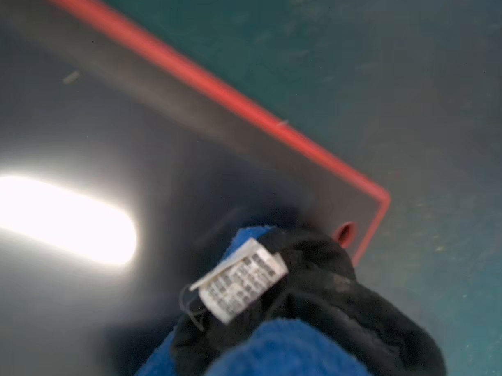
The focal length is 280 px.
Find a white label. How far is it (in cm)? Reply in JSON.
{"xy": [249, 272], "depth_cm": 7.1}
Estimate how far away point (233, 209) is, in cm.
9.3
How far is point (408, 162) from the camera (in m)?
0.107
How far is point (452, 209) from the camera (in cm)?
12.1
